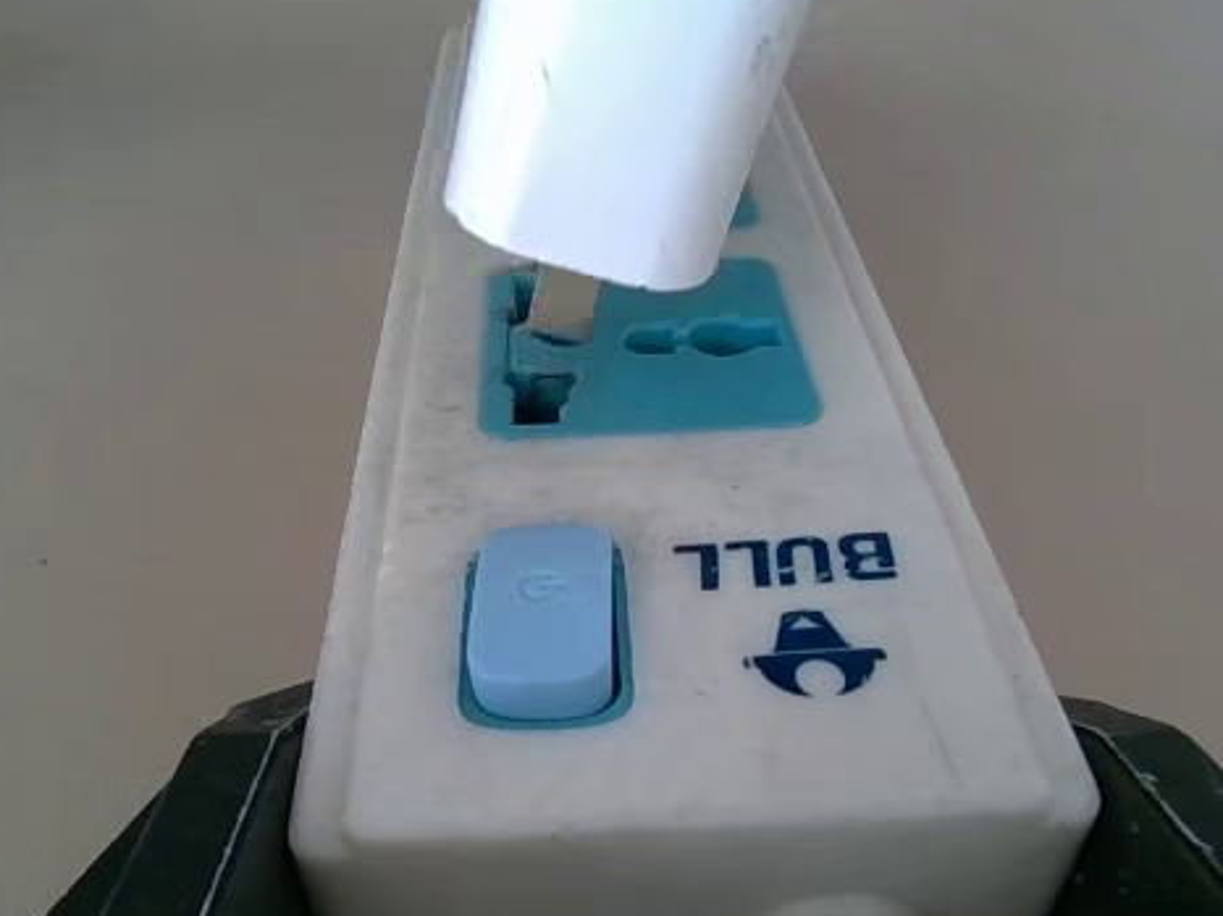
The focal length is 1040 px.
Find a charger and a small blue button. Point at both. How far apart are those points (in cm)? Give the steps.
Charger: at (620, 114), depth ≈ 7.5 cm
Small blue button: at (544, 623), depth ≈ 7.6 cm
Gap in the image plane ≈ 3.8 cm
Depth gap = 7.6 - 7.5 = 0.1 cm
Straight-line distance = √(gap in the image plane² + depth gap²) = √(3.8² + 0.1²) = 3.8 cm
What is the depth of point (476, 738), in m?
0.073
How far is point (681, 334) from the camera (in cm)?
10.7
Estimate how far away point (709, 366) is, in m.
0.103
